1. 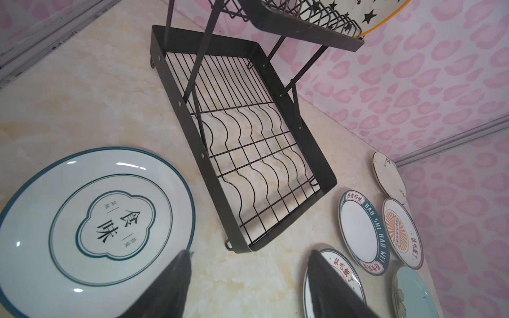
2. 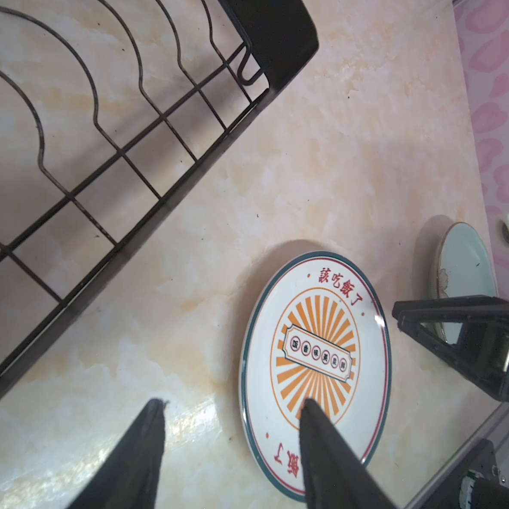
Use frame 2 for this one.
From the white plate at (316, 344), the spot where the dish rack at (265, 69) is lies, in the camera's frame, 1.9 in to the left, 8.3 in up and 1.1 in back.
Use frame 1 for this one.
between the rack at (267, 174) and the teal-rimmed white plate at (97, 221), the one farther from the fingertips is the rack.
